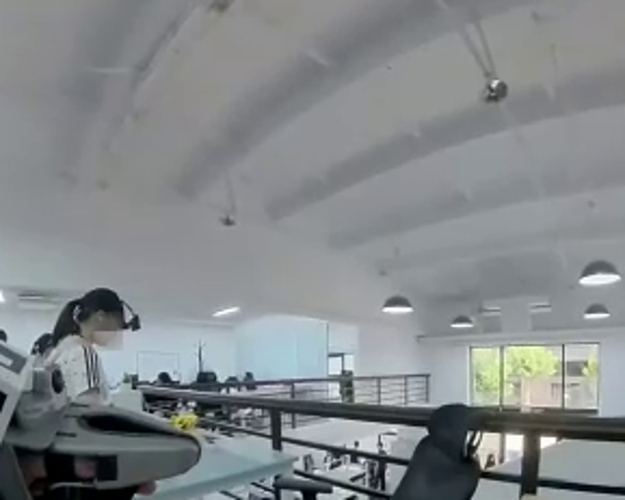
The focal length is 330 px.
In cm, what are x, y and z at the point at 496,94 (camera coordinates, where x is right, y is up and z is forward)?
(106.9, 104.3, 191.4)

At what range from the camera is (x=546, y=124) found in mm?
3060

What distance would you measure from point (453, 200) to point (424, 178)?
652 millimetres

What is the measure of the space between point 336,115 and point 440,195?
1974 mm

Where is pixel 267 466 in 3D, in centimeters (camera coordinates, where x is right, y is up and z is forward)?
(-23.9, -93.1, 124.8)

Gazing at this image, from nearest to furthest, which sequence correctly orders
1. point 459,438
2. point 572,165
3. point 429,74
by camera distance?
1. point 459,438
2. point 429,74
3. point 572,165

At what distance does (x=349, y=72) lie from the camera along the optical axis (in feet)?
9.052

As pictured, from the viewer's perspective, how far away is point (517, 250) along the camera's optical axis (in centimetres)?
501.6

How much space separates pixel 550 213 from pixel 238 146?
4236mm

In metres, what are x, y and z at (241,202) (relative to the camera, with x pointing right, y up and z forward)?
(-1.040, 0.713, 5.086)

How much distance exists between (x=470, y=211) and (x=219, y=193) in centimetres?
344.8

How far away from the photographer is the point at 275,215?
17.561 feet

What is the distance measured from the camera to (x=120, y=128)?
10.103 ft

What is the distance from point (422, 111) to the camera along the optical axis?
335.3 cm

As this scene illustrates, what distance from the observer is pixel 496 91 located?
1897 millimetres

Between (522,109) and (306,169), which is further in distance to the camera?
(306,169)

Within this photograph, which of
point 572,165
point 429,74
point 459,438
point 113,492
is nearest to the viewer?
point 113,492

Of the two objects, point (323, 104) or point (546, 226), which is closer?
point (323, 104)

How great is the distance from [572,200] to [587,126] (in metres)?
1.372

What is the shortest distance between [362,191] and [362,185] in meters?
0.173

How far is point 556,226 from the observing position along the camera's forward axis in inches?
175.83

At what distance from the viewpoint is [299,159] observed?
4.198 metres

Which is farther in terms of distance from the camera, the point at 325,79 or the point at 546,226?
the point at 546,226
